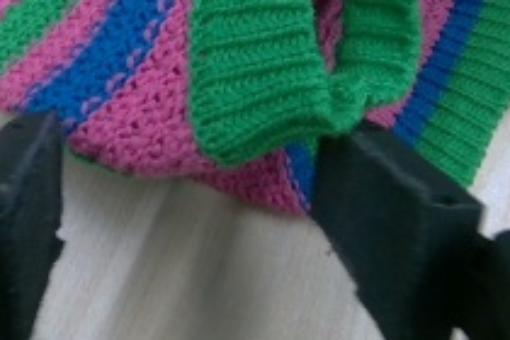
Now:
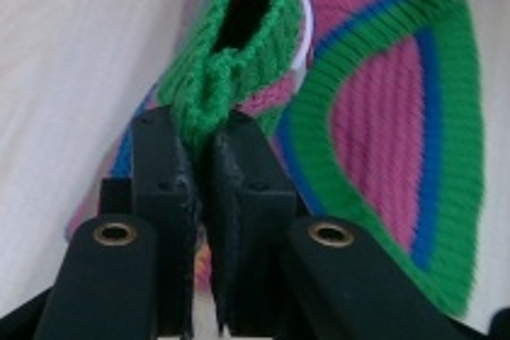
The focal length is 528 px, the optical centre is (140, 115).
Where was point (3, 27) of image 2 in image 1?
out of view
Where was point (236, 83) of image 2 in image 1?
moved
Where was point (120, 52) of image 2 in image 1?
out of view
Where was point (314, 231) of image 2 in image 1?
on the gripper
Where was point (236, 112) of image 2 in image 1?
on the gripper
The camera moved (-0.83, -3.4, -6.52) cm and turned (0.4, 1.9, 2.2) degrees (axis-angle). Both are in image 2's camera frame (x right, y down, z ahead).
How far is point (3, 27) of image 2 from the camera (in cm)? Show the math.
Match in image 1: out of view, so can't triangulate
Estimated depth ≈ 26.4 cm
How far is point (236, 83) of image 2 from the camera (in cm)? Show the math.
Match in image 1: it moved, so can't triangulate
Estimated depth ≈ 9.9 cm
